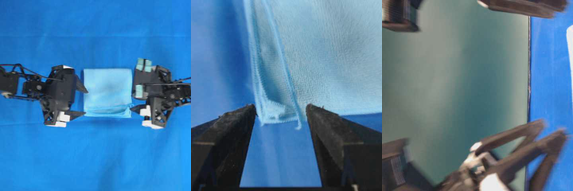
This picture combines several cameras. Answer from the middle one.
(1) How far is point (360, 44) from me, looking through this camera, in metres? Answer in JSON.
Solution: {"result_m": 0.221}
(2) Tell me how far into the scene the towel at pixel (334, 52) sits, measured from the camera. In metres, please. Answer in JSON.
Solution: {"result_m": 0.223}
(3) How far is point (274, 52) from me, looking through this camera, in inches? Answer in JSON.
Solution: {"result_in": 9.0}
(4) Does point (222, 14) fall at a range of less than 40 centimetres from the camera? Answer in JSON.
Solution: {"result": true}
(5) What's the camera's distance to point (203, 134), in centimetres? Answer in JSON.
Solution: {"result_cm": 9.3}
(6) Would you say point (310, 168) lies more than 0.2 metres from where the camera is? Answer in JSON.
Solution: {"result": true}
